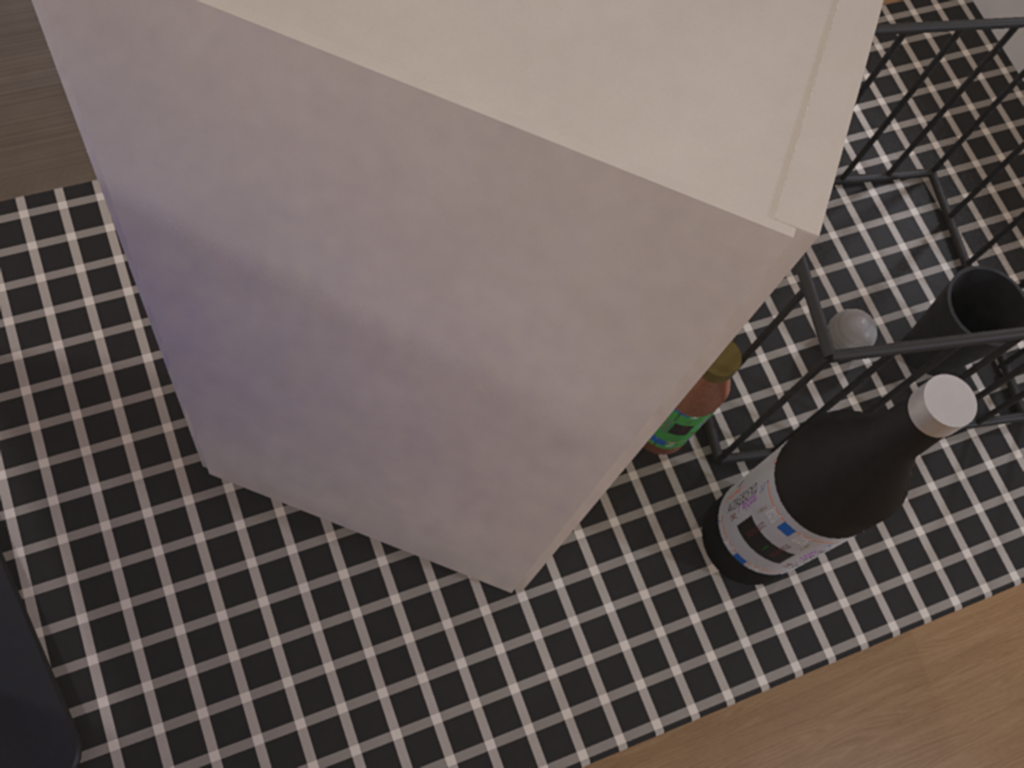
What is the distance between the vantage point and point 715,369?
72.5cm

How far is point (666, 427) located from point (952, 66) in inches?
21.30

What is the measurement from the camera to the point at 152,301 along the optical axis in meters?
0.526

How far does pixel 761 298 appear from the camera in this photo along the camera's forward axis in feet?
1.140

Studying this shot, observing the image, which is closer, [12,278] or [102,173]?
[102,173]

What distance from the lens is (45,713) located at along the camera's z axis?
70.6 centimetres

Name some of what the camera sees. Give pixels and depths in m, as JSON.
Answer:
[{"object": "bottle", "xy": [829, 483], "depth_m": 0.645}, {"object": "ball", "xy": [852, 329], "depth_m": 0.882}]

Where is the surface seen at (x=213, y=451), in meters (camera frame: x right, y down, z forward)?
(-0.206, 0.047, 0.734)

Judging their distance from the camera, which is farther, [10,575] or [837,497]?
[10,575]

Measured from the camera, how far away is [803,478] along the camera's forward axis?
0.659 metres

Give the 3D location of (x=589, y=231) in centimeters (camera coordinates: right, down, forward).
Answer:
(2.5, -4.9, 34.1)

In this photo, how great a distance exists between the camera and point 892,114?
886 mm

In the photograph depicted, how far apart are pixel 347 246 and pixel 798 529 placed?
408 millimetres

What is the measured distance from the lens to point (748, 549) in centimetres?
76.4

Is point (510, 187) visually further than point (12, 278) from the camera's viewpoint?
No

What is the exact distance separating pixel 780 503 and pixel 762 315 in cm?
26.7

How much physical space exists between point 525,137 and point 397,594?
530 mm

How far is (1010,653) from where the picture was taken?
1.580 meters
